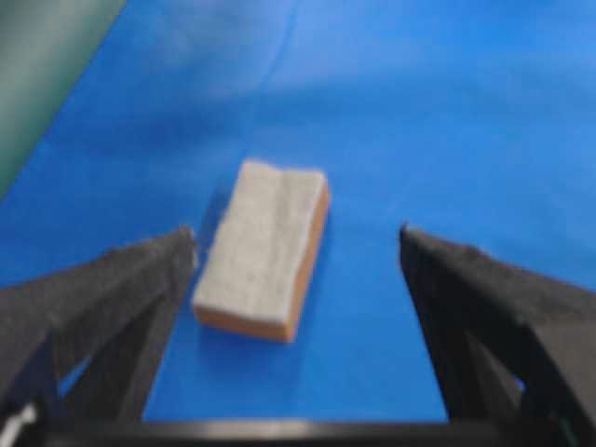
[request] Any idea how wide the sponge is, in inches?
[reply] 2.3 inches
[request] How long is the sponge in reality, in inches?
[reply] 3.8 inches
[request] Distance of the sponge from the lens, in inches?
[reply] 12.4 inches
